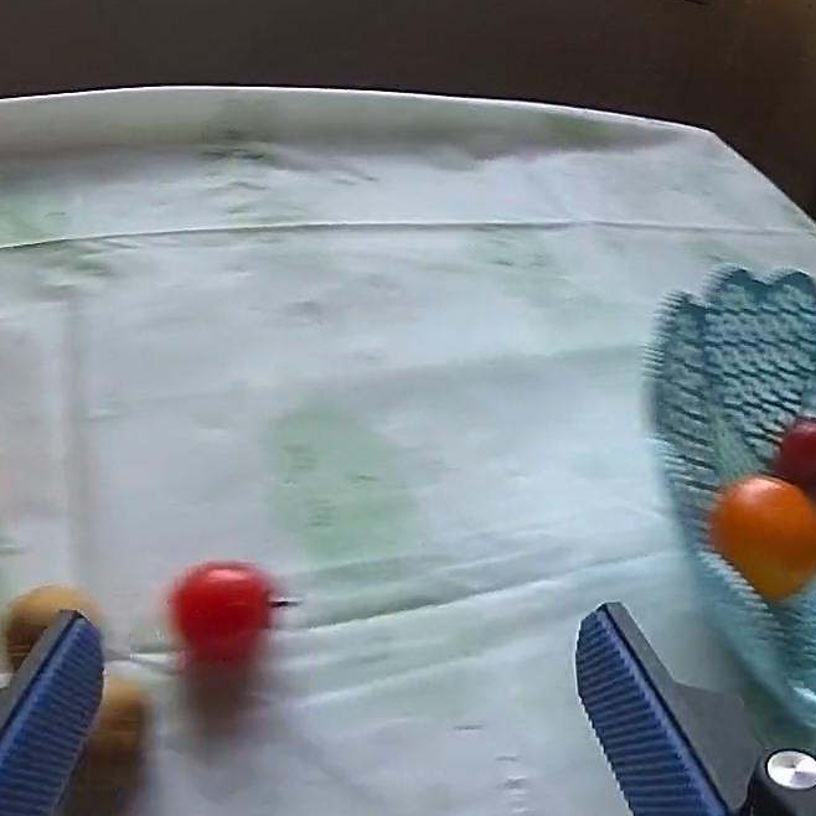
Input: Is the breadth of the red fruit located at (220, 607) smaller than 6 cm? Answer yes or no.
Output: Yes.
Input: What is the distance between the camera and the light blue lattice basket?
Output: Approximately 26 cm.
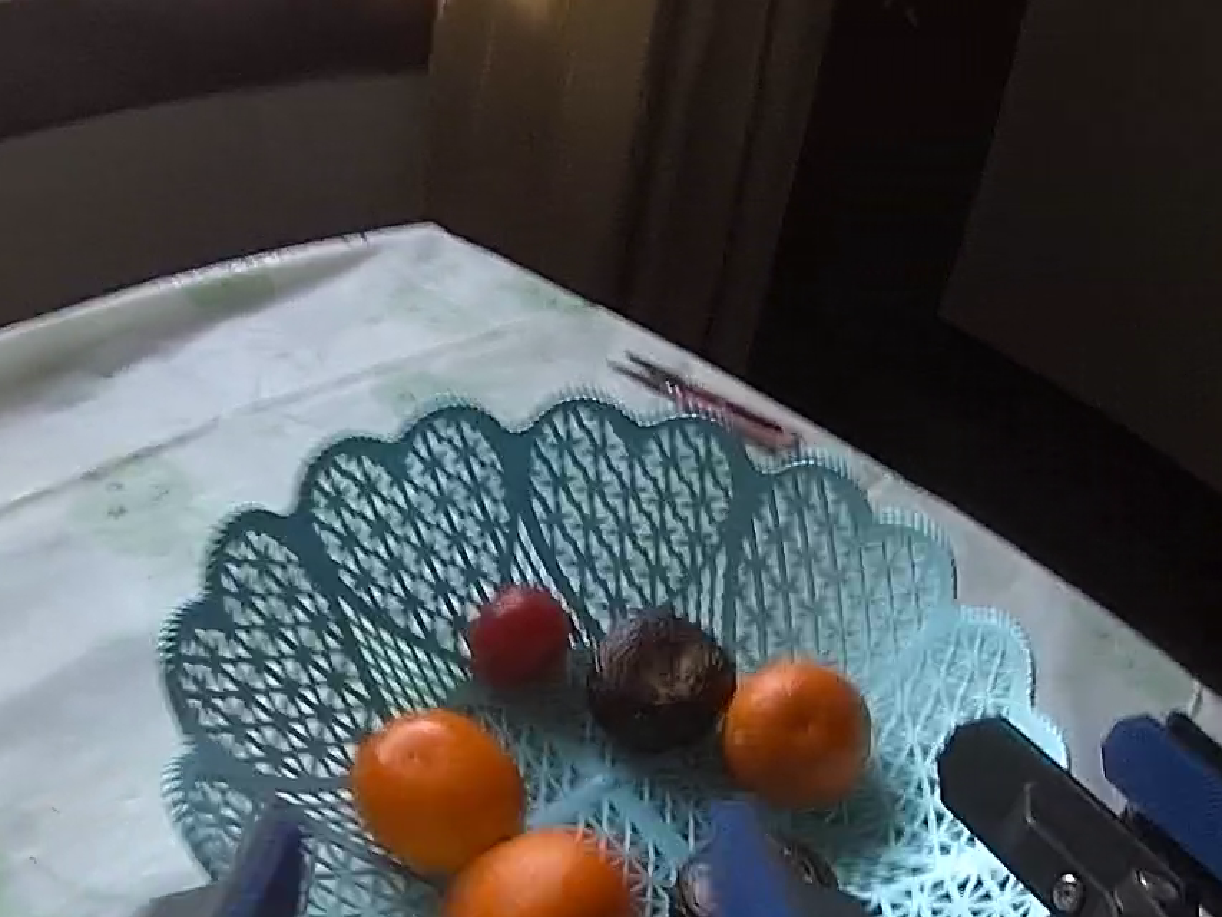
Input: What is the distance between the camera and the orange fruit located at (431, 783)?
Output: Approximately 19 cm.
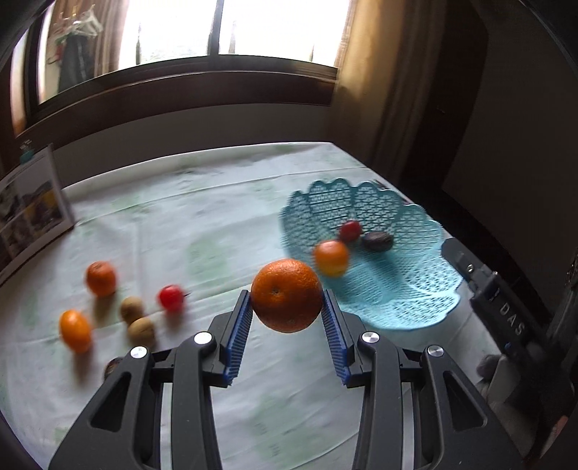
Input: What is the distance between the camera and the dark brown wrinkled fruit located at (374, 240)?
Output: Approximately 25 cm.
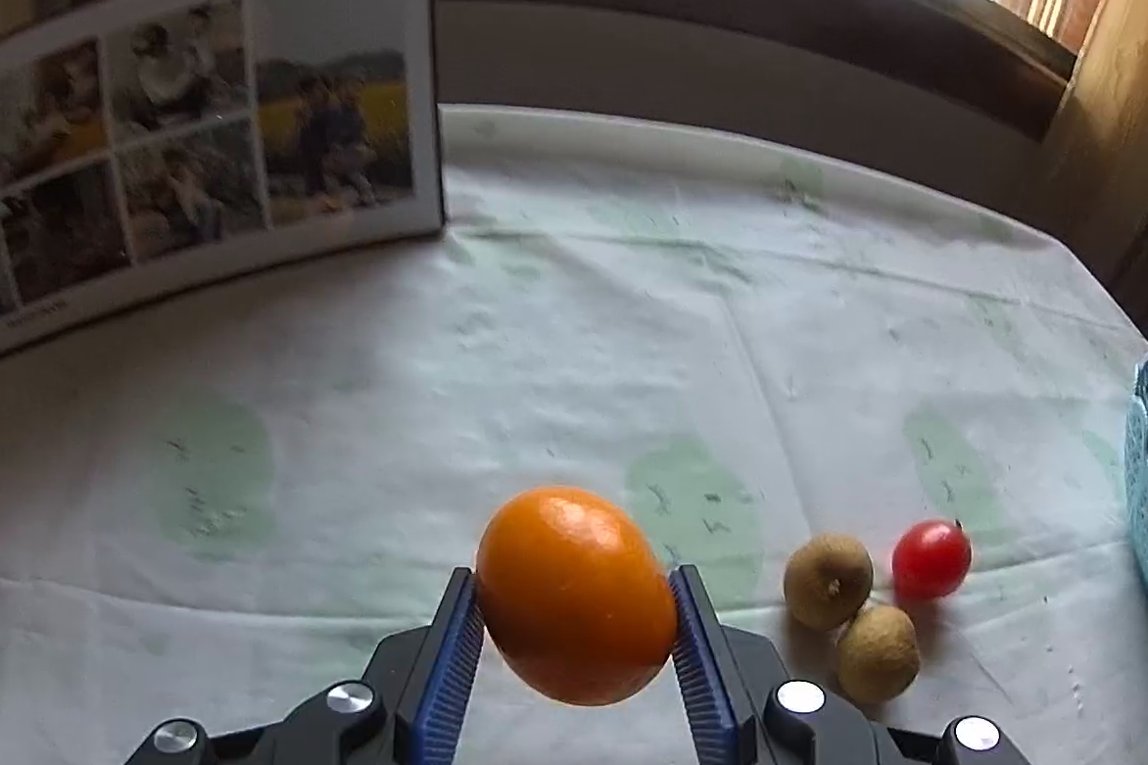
Input: What is the distance between the camera and the red tomato located at (932, 558)?
Output: Approximately 16 cm.
